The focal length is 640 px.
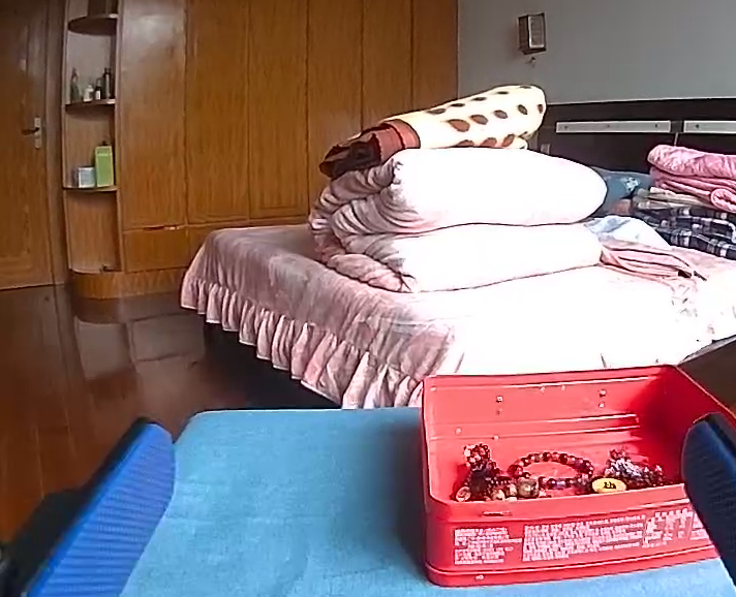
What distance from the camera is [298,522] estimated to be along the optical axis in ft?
1.55

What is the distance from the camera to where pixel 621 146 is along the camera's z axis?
3.04 meters

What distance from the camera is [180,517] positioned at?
475 mm

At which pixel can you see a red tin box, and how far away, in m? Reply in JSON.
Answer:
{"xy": [563, 543], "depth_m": 0.376}

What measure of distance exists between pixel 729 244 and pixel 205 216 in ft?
9.17

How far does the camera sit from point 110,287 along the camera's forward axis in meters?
3.44

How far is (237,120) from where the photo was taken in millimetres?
3570

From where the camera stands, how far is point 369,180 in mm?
1462

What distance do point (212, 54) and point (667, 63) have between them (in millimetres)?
2506

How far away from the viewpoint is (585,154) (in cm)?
326.9

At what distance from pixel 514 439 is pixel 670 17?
293.5 centimetres

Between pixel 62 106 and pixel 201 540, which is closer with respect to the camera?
pixel 201 540

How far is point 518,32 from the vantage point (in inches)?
143.60

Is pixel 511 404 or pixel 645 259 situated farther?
pixel 645 259

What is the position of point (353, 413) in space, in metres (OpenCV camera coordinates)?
(-0.017, 0.123, 0.674)

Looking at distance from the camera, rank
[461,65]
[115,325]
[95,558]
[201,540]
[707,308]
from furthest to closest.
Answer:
[461,65] → [115,325] → [707,308] → [201,540] → [95,558]

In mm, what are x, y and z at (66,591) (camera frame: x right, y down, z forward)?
(-43, 42, 76)

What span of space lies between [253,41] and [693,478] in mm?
3813
